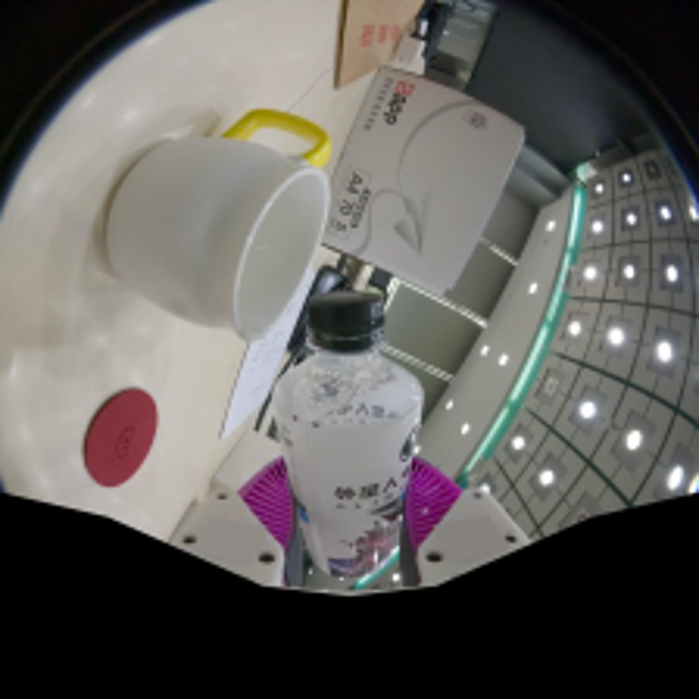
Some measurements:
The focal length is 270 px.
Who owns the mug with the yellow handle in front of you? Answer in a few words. I can't tell from the photo.
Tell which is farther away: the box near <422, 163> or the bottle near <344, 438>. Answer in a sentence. The box is farther.
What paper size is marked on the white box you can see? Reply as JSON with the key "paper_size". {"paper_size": "A4"}
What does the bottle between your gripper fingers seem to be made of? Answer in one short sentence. It seems to be made of clear plastic.
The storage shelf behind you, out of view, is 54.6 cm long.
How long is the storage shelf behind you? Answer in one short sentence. The storage shelf is 54.6 cm long.
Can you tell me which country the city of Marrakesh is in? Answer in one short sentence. Marrakesh is in Morocco.
